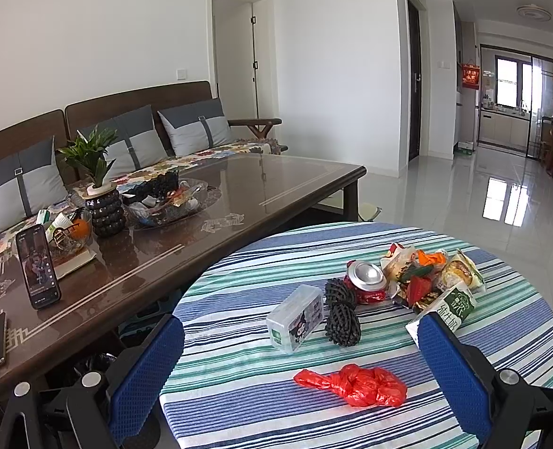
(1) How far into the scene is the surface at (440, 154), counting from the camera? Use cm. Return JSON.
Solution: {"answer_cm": 331.2}
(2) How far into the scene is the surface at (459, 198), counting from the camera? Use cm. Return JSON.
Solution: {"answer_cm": 205.6}
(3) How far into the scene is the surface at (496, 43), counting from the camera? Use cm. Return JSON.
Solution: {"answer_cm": 321.7}
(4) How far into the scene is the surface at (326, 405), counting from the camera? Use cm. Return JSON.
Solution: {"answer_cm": 27.5}
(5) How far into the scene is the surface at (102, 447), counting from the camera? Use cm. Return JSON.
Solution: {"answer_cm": 4.1}
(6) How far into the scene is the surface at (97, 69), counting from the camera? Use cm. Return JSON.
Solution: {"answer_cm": 156.3}
